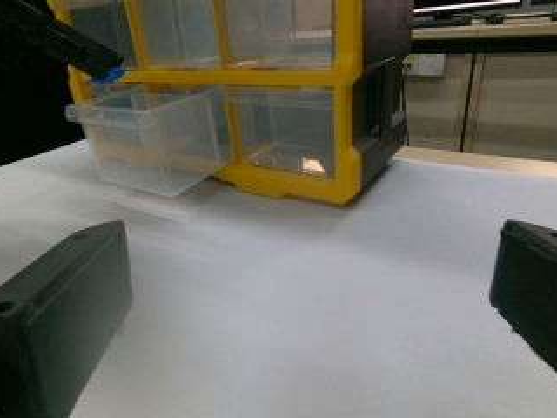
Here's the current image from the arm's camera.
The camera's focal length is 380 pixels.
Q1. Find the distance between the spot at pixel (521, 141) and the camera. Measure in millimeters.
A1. I'd estimate 1376 millimeters.

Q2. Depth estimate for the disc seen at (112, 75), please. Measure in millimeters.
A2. Approximately 275 millimeters.

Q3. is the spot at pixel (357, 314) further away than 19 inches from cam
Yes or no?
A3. no

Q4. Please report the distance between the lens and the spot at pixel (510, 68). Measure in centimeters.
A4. 130.3 centimeters.

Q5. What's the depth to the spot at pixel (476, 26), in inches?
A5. The depth is 50.5 inches.

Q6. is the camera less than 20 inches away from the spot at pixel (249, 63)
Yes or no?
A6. yes

